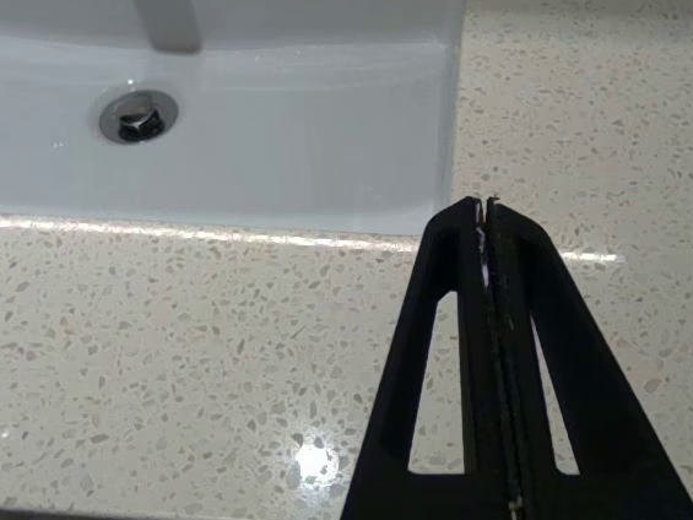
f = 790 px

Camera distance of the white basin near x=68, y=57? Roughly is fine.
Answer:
25 inches
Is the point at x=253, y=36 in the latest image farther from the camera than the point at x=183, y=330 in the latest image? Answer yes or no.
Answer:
Yes
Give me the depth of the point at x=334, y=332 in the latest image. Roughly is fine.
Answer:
11 inches
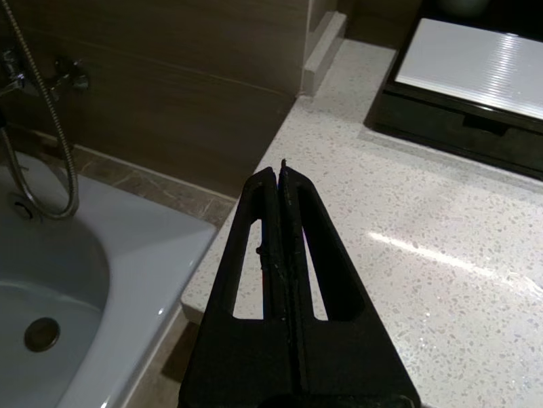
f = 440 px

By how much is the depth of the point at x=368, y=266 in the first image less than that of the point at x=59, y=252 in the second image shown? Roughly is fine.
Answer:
24 inches
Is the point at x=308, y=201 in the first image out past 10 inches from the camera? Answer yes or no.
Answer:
Yes
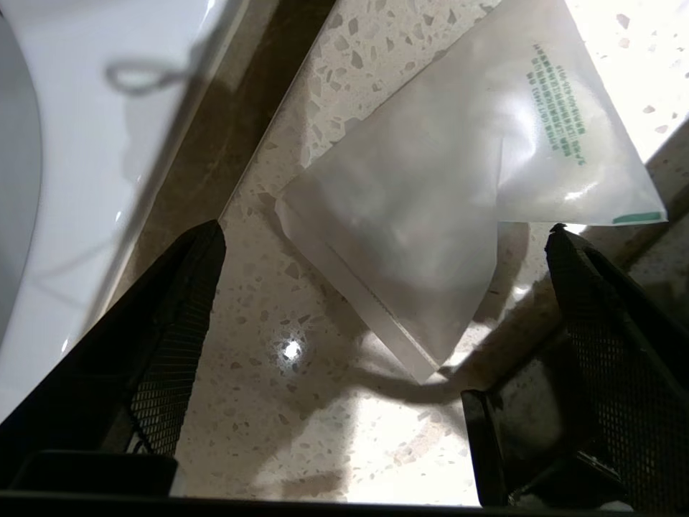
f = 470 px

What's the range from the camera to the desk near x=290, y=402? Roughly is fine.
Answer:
7 inches
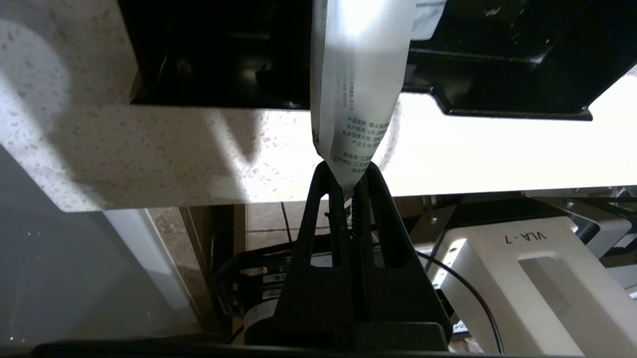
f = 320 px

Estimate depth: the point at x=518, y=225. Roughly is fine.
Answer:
18 inches
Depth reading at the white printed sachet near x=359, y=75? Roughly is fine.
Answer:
3 inches
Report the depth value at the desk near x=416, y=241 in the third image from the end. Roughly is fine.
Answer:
17 inches
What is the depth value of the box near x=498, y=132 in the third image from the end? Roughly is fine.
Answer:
18 inches
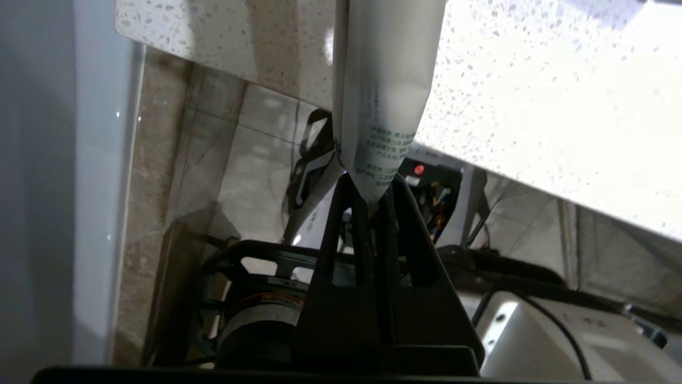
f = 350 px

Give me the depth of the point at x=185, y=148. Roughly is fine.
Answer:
22 inches
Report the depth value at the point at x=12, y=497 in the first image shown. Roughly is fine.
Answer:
10 inches
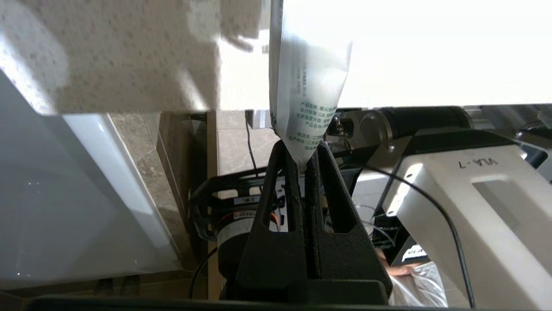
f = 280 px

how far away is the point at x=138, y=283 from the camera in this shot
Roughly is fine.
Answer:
50 inches
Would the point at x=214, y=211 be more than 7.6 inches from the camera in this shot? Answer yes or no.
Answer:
Yes
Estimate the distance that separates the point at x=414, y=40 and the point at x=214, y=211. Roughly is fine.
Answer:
12 inches
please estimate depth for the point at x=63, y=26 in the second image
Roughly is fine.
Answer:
24 inches
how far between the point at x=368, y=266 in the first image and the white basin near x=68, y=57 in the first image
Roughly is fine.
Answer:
17 inches
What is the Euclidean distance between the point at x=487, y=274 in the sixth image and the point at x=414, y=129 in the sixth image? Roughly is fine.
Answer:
10 inches
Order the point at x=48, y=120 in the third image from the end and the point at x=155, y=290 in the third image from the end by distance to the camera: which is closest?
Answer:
The point at x=48, y=120 in the third image from the end
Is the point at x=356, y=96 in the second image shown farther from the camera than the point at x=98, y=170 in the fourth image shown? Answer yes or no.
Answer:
Yes
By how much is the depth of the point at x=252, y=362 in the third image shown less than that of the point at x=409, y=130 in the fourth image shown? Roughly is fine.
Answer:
2 inches
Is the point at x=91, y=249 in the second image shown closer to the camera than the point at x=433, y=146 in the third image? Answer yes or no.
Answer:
No
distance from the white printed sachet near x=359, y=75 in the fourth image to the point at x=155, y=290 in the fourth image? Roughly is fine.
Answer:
45 inches
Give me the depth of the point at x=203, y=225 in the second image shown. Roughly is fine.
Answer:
28 inches
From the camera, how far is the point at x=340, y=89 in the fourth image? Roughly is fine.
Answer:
3 inches
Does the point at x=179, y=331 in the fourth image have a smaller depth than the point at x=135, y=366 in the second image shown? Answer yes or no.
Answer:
No
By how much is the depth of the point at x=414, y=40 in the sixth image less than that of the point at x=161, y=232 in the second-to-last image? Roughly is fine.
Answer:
15 inches
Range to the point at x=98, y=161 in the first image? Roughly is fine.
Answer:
22 inches
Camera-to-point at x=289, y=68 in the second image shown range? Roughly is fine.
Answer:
21 inches
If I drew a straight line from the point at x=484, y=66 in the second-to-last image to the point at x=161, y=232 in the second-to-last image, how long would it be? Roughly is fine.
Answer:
22 inches
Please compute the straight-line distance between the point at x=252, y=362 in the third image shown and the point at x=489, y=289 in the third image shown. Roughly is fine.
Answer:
3 inches
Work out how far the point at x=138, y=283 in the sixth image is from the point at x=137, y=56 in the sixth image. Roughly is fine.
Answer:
54 inches
